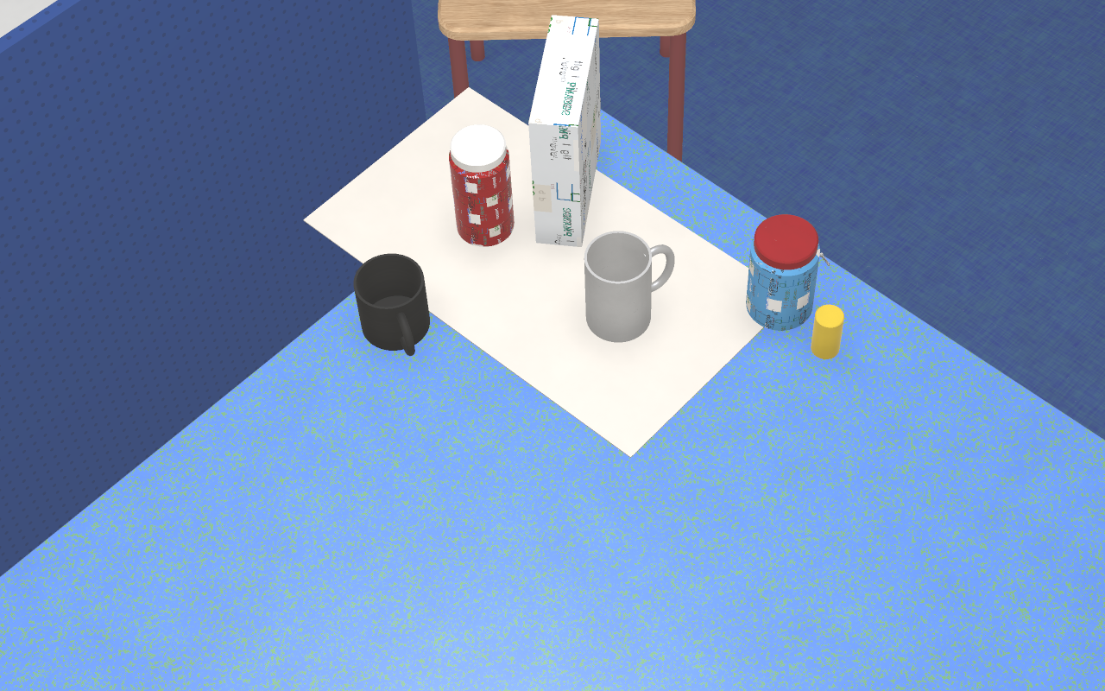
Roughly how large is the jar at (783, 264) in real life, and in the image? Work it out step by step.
True size ≈ 13.9 cm
Edge pixels: (778, 330), (788, 214)
Size in pixels = √((788 − 778)² + (330 − 214)²) = 116 px
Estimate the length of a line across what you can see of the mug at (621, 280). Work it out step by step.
True size ≈ 12.6 cm
Edge pixels: (601, 338), (637, 236)
Size in pixels = √((637 − 601)² + (338 − 236)²) = 108 px
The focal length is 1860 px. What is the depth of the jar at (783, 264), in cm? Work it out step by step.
Depth = focal length × true size ÷ size in pixels = 1860 × 13.9 ÷ 116 = 222.9 cm
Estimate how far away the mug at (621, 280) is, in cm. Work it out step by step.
Depth = focal length × true size ÷ size in pixels = 1860 × 12.6 ÷ 108 = 217.0 cm
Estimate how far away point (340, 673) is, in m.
1.912
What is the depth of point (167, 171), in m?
2.382
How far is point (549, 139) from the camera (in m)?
2.087
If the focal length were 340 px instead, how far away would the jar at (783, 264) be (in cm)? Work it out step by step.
Depth = focal length × true size ÷ size in pixels = 340 × 13.9 ÷ 116 = 40.7 cm
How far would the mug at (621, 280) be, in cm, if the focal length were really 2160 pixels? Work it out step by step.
Depth = focal length × true size ÷ size in pixels = 2160 × 12.6 ÷ 108 = 252.0 cm
